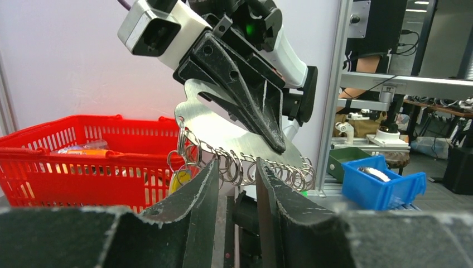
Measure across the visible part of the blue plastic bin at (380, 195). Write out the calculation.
Actual size: about 26.1 cm
Edge pixels: (343, 183), (426, 183)
Size in pixels = 426 - 343 = 83 px
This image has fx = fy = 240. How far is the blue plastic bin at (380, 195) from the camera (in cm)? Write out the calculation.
Depth = focal length * actual size / size in pixels = 240 * 26.1 / 83 = 75.5 cm
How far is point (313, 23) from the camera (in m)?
0.712
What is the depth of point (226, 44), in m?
0.225
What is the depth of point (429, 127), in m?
3.980
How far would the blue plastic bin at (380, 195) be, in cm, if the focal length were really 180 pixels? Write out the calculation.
Depth = focal length * actual size / size in pixels = 180 * 26.1 / 83 = 56.6 cm
